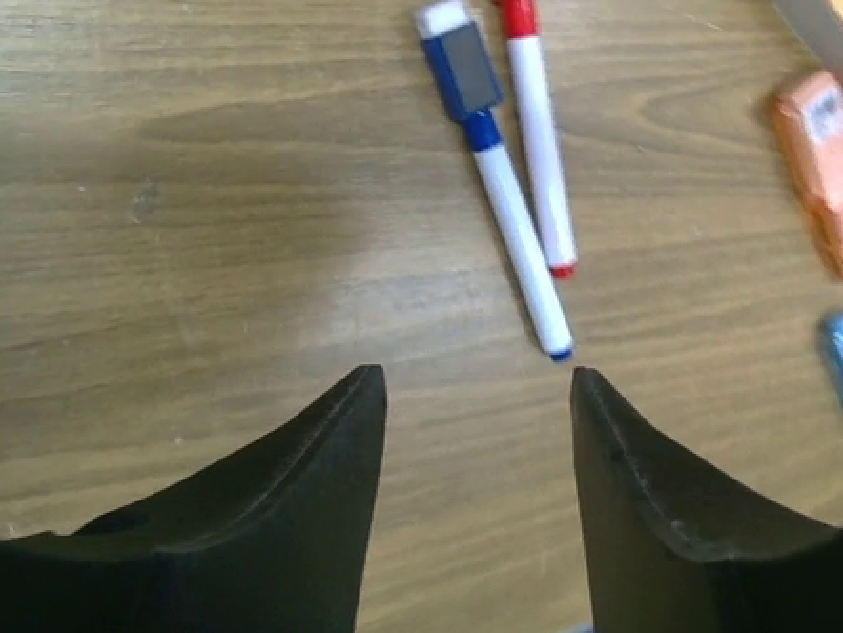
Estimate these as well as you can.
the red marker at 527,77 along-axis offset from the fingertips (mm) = 99
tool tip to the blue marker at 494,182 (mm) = 81
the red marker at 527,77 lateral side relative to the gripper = right
